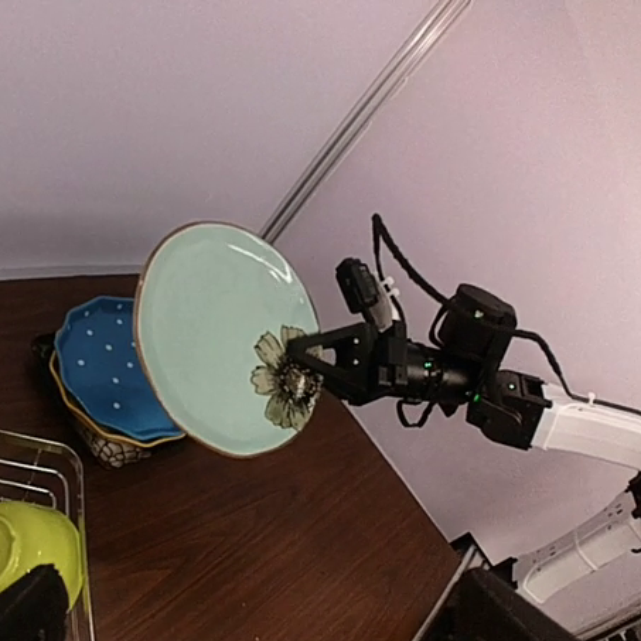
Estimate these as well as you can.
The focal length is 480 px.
Question: For a narrow frame that holds only half the photo, left or right, which half should go in so the pale teal plate @ (222, 303) is excluded? Answer in JSON.
Answer: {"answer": "right"}

Question: Which side of the frame should the arm head for if it wants to avoid the pale teal plate @ (222, 303): right or left? Answer in JSON.
Answer: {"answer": "right"}

Question: After the wrist spins the camera 360 degrees about its viewing axis, where does the yellow plate @ (75, 409) appear, right or left? Answer in JSON.
Answer: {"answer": "left"}

